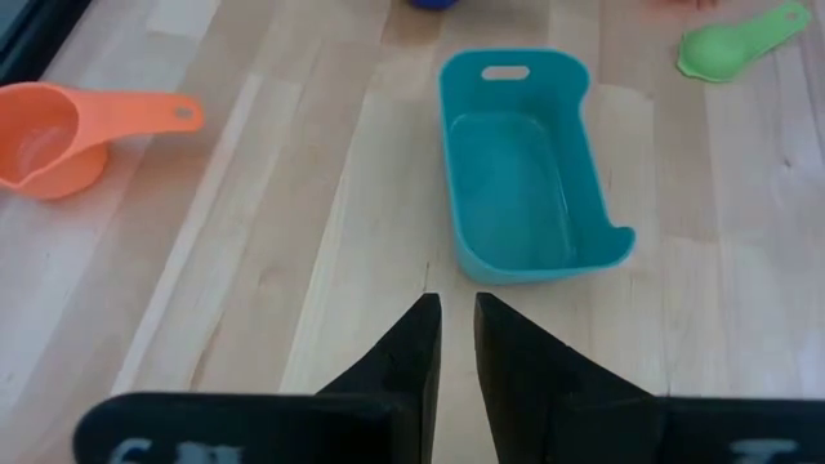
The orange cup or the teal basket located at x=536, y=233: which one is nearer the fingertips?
The teal basket.
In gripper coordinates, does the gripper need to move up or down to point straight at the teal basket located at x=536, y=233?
Down.
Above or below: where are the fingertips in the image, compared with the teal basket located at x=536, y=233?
Below.
